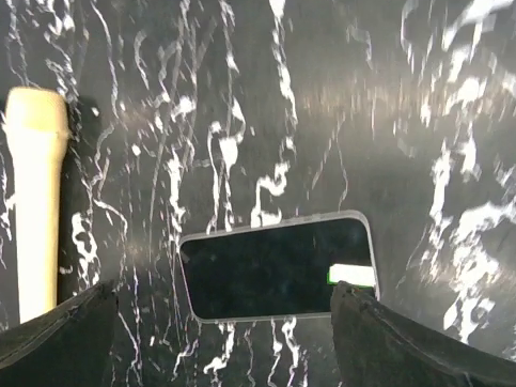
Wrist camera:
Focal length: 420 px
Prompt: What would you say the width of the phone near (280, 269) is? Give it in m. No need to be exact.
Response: 0.07 m.

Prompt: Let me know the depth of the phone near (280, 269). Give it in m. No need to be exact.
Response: 0.31 m.

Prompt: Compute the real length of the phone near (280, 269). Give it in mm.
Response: 145 mm.

